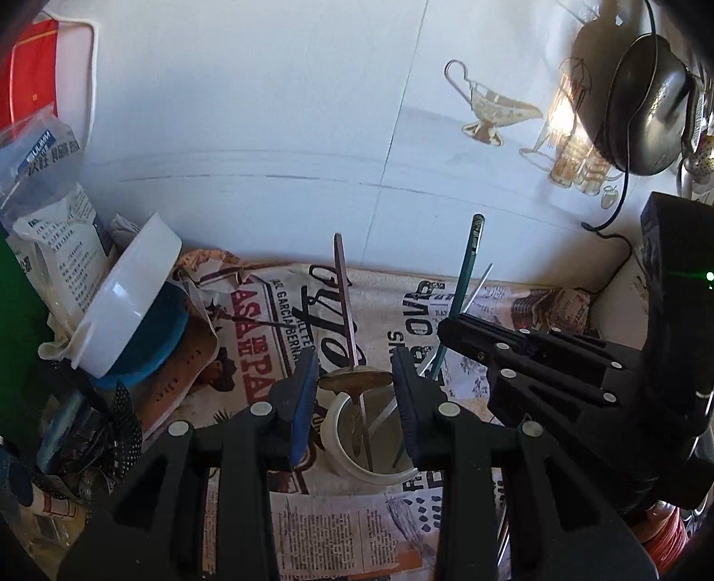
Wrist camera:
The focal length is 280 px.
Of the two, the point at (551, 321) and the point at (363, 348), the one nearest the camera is the point at (363, 348).
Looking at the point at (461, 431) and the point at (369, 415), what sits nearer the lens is the point at (461, 431).
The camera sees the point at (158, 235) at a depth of 21cm.
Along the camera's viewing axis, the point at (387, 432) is 22cm out.
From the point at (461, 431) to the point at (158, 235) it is 27cm.
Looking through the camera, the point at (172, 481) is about 5cm away.
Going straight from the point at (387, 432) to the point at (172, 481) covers 21cm.
